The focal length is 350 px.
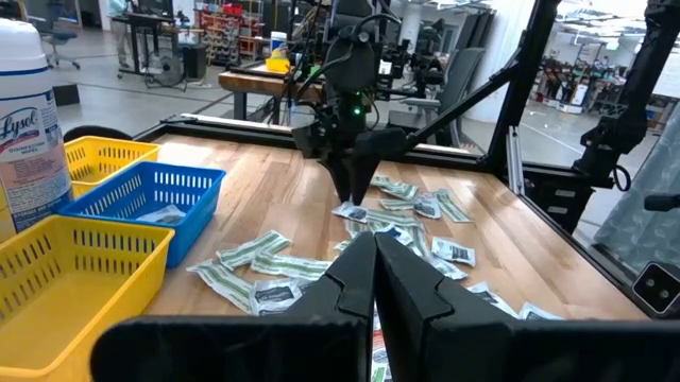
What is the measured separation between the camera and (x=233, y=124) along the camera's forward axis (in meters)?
0.799

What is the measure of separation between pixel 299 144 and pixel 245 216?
12.3 centimetres

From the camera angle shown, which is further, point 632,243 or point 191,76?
point 191,76

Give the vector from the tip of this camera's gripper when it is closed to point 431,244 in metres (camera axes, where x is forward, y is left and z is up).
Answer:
(0.347, -0.109, -0.048)

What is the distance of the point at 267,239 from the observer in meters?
0.420

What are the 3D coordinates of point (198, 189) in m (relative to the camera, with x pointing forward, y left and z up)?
(0.453, 0.190, 0.007)

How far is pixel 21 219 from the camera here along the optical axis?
279 millimetres

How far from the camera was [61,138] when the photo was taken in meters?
0.303

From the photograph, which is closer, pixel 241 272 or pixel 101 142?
pixel 241 272

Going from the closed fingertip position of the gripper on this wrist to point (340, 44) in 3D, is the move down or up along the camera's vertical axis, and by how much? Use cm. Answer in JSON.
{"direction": "up", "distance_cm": 20.1}

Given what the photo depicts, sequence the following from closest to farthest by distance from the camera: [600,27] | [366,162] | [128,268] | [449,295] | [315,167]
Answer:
[449,295], [128,268], [366,162], [315,167], [600,27]

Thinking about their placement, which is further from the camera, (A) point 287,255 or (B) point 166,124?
(B) point 166,124

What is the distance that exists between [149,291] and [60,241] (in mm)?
104

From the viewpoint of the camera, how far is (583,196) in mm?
786

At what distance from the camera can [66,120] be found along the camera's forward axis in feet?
9.755

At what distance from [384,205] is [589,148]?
56.8cm

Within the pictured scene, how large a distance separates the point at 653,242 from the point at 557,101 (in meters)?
2.447

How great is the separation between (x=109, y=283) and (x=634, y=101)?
0.962 m

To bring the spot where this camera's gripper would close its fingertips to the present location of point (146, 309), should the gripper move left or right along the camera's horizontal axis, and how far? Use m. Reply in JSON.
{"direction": "left", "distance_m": 0.180}

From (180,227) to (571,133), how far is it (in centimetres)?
421.2

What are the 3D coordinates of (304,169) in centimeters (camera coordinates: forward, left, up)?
(64.9, 7.1, 4.7)

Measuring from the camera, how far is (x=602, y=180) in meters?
0.782

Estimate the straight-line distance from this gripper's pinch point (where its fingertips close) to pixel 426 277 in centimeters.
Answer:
3.7

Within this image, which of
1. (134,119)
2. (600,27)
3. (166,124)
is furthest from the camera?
(600,27)

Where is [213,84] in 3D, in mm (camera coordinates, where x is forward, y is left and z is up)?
(4681, 1765, 1506)

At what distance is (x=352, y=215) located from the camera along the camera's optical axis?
1.649 ft

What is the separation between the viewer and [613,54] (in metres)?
3.613
